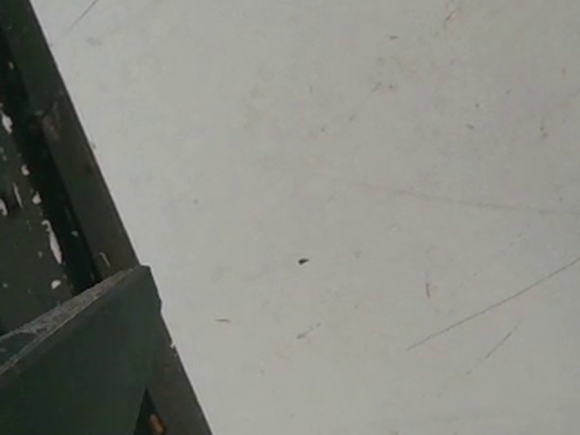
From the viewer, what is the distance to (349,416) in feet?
1.094

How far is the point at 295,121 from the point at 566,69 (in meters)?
0.128

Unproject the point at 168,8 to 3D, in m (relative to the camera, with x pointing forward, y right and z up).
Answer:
(0.414, -0.062, 0.110)

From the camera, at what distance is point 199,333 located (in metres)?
0.364

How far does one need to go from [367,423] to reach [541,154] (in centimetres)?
13.9

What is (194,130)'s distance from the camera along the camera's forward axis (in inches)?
15.40

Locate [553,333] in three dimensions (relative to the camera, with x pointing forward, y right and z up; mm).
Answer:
(315, 110, -48)

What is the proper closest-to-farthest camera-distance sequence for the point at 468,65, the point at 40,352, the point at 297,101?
the point at 40,352
the point at 468,65
the point at 297,101

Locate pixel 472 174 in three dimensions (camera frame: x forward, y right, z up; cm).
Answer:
(34.2, 8.2, 1.9)

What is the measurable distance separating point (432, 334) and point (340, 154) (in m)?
0.094

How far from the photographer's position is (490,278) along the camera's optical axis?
0.328 meters

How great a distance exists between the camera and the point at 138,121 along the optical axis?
1.320 feet

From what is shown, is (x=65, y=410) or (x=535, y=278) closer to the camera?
(x=65, y=410)

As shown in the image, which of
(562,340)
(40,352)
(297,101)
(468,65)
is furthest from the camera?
(297,101)

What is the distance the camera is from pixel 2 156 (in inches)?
16.51

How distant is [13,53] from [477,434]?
31.9 cm

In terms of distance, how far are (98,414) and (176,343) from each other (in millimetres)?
247

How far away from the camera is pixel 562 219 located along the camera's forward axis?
1.064ft

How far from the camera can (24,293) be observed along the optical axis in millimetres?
395

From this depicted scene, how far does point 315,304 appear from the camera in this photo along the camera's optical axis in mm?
350

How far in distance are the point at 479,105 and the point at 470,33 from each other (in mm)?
37

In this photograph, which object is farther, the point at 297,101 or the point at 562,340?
the point at 297,101
